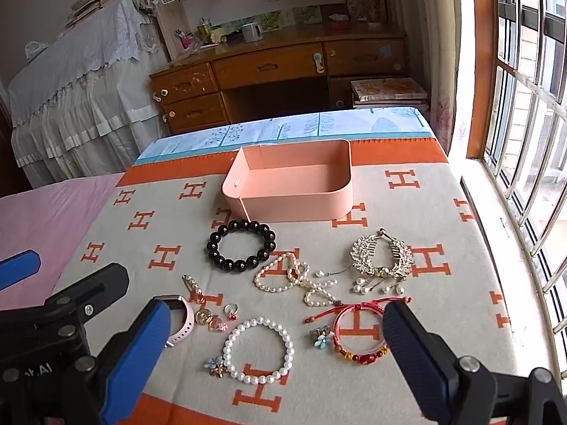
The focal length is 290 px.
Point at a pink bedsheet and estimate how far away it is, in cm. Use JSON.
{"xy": [47, 221], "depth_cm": 84.3}
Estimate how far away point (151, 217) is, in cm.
47.4
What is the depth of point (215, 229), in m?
0.415
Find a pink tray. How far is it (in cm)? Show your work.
Position in the image: (300, 182)
Edge pixels: (222, 186), (351, 178)
Apparent span = sqrt((351 - 222)^2 + (186 - 178)^2) = 129 px
Physical span ≈ 18.7 cm
Depth = focal length * physical span / apparent span = 290 * 18.7 / 129 = 42.0 cm
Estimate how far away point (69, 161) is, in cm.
152.7
